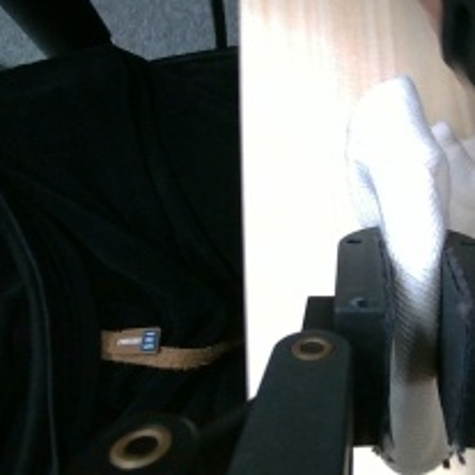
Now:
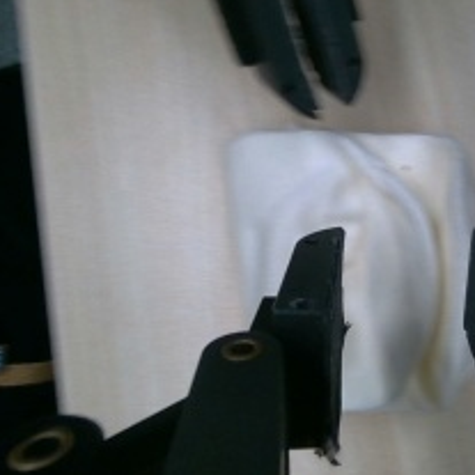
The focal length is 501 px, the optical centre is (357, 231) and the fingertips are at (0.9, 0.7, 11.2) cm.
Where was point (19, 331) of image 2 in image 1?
[175, 316]
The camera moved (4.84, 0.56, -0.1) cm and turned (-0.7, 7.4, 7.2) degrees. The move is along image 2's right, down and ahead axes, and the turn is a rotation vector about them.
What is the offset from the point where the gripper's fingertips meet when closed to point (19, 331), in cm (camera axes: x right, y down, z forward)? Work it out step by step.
In image 1: (175, 316)
Lens distortion: small
With the camera's turn undone = (175, 316) rotated by (0.7, -7.4, -7.2) degrees = (111, 342)
Shift in x = 111 - 19 = 92 px
Pixels from centre = 111 - 357 = -246 px
Depth = (focal length * move right - pixels from centre * move ahead) / shift = (501 * 4.84 - (-246) * (-0.1)) / 92 = (2424.84 - 24.6) / 92 = 2400.24 / 92 = 26.1 cm
Right of the camera ≈ -17.8 cm
Down from the camera ≈ 5.3 cm
Offset = (right, down, depth) - fingertips = (-17.8, 5.3, 26.1) - (0.9, 0.7, 11.2) = (-18.7, 4.6, 14.9) cm
Between the fingers? no
